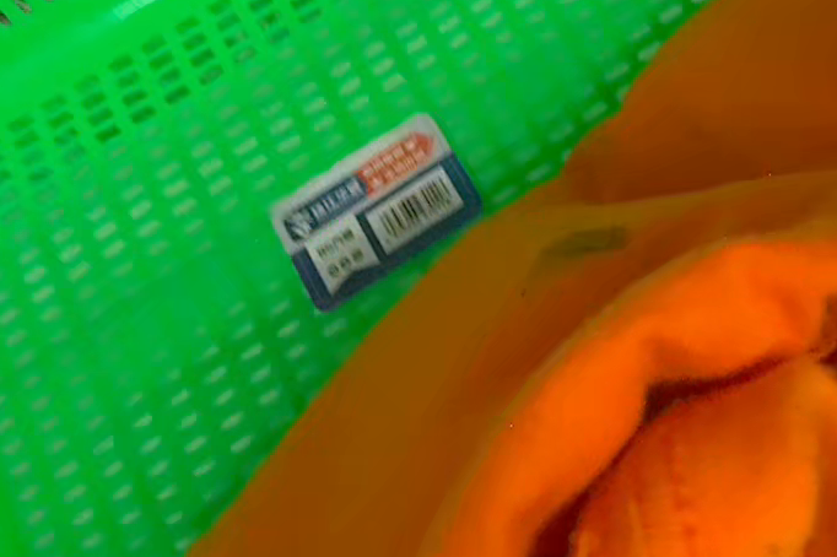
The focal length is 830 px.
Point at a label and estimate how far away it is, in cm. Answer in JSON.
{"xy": [390, 200], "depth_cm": 23.5}
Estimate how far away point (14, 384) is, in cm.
23.4
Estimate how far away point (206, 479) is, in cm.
21.9
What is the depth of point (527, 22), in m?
0.249
